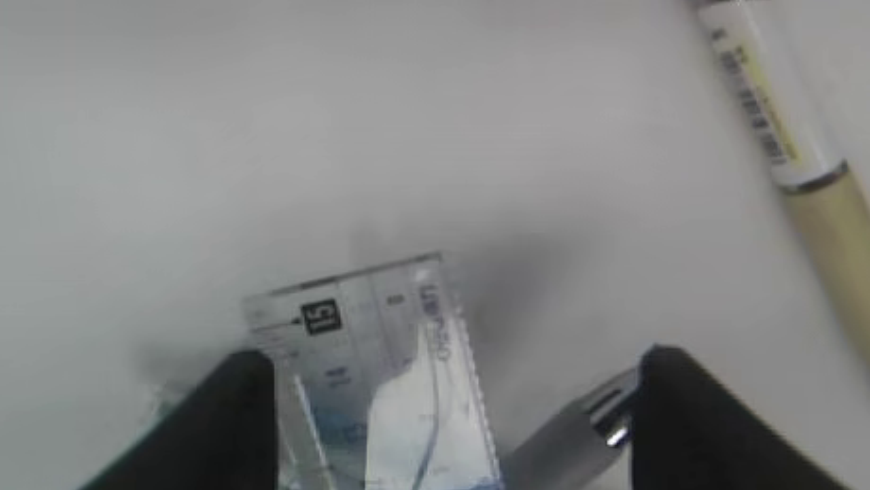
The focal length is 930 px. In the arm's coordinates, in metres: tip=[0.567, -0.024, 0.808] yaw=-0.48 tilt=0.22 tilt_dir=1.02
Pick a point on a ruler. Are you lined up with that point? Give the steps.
Ruler: at (382, 411)
Going straight down, the gripper lands at: (454, 387)
Error right in the image ≈ -0.010 m
Error up in the image ≈ -0.004 m
Image right, in the arm's axes = (cos(yaw), sin(yaw)) = (cos(-0.48), sin(-0.48)) = (0.887, -0.462)
Image up, in the arm's axes = (-sin(yaw), cos(yaw)) = (0.462, 0.887)
Move = error right × image right + error up × image up = -0.010 × (0.887, -0.462) + (-0.004) × (0.462, 0.887) = (-0.011, 0.001) m
New position = tip + move = (0.567, -0.024) + (-0.011, 0.001) = (0.556, -0.023) m
Length of the move = √((-0.011)² + 0.001²) = 0.011 m
Lined up (within 0.02 m)? 0.011 < 0.02, so yes
